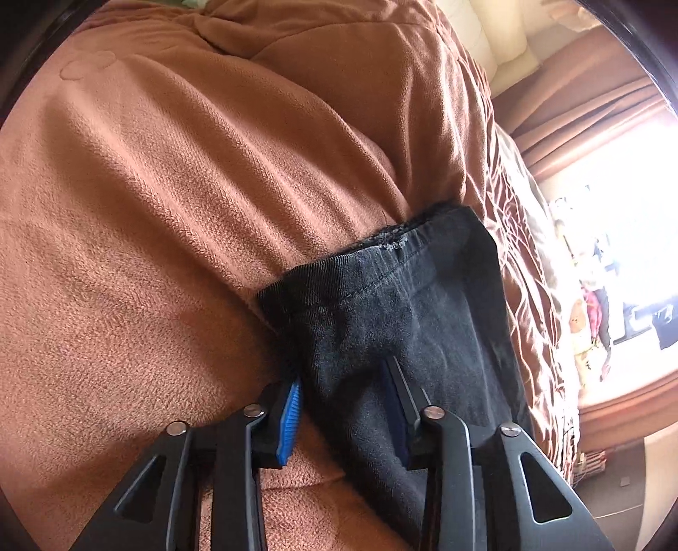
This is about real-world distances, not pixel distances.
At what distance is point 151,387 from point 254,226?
0.08 m

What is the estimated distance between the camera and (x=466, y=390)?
16.9 cm

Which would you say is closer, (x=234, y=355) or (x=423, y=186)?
(x=234, y=355)

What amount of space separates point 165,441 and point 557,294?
2.856 ft

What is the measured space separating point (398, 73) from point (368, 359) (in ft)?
0.63

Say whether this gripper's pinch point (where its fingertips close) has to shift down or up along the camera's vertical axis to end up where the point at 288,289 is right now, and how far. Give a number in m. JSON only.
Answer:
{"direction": "up", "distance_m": 0.037}

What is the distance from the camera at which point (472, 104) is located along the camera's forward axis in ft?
0.65

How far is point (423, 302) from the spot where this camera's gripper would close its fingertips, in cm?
7.4

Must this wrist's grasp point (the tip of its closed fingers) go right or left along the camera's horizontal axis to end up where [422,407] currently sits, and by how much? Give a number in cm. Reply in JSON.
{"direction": "right", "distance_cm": 2.9}

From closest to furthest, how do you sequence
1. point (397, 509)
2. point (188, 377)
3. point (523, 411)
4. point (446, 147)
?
point (188, 377)
point (397, 509)
point (446, 147)
point (523, 411)

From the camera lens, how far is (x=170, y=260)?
0.08m

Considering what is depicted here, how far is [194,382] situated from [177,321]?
23mm

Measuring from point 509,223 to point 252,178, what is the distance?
0.60 m

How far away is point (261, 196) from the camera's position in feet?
0.38

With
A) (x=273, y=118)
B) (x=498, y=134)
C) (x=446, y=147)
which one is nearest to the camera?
(x=273, y=118)

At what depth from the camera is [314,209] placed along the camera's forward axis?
0.14m

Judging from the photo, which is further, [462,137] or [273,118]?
[462,137]

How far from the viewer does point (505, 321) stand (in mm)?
232

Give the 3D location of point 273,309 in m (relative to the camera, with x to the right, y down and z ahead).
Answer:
(-0.026, 0.006, 0.102)

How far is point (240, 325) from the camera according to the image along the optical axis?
0.10 metres

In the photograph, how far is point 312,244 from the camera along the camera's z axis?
0.419 ft

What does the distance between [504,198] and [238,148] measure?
59.7cm

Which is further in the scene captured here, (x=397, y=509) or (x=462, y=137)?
(x=462, y=137)

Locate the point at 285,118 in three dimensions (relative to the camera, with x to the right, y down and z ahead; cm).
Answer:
(-3.4, -10.8, 13.2)

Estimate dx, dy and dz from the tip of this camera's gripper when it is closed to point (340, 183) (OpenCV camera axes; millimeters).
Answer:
(0, -107, 30)

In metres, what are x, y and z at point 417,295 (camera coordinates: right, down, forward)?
(0.051, 0.000, 0.167)

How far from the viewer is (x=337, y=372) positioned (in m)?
0.11
